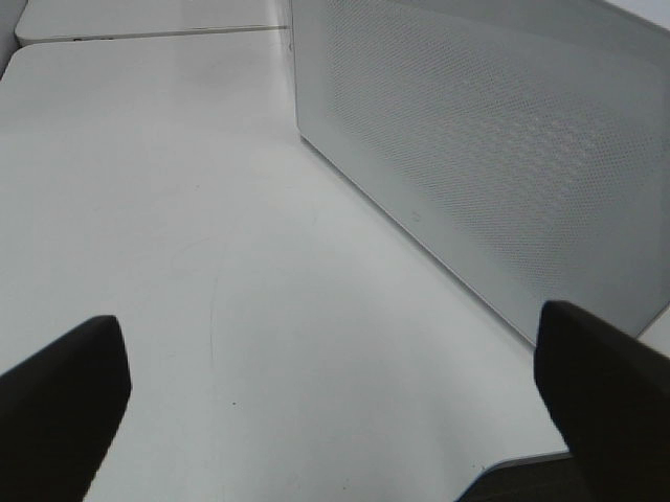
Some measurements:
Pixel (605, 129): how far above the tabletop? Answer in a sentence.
It's 0.196 m up.

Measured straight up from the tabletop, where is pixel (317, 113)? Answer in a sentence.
Its height is 0.055 m.

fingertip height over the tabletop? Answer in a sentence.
I'd estimate 0.246 m.

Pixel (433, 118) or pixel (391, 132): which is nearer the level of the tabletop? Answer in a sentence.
Pixel (391, 132) is lower.

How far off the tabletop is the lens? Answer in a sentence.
It's 0.359 m up.

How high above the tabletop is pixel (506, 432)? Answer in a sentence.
It's 0.000 m up.

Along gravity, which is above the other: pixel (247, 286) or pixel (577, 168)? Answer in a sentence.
It's pixel (577, 168).

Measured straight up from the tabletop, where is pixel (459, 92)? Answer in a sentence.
Its height is 0.165 m.

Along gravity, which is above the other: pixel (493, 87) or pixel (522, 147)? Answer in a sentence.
Pixel (493, 87) is higher.

